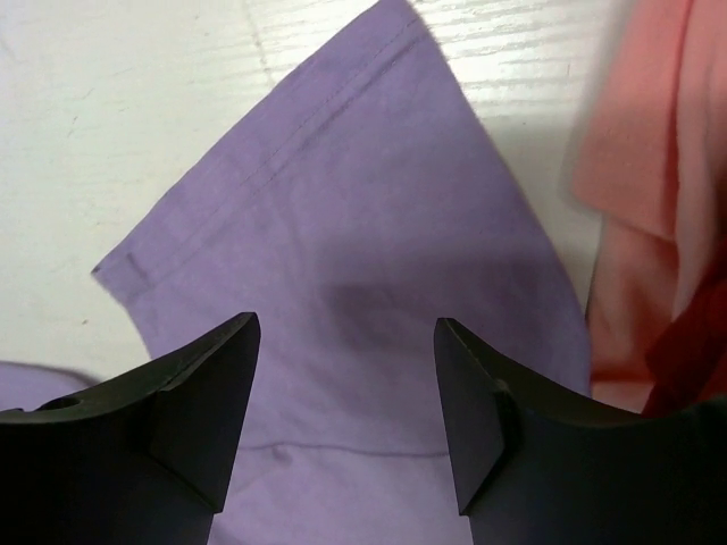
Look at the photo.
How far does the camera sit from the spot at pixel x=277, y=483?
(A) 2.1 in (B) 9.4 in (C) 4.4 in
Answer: (B)
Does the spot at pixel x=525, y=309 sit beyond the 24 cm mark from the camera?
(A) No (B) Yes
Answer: (A)
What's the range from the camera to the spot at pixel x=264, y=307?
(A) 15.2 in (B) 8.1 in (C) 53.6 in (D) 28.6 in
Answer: (B)
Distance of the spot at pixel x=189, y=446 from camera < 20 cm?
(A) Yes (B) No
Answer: (A)
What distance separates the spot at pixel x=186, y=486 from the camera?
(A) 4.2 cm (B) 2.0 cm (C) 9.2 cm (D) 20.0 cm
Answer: (C)
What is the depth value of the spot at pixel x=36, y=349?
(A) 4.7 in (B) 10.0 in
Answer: (B)
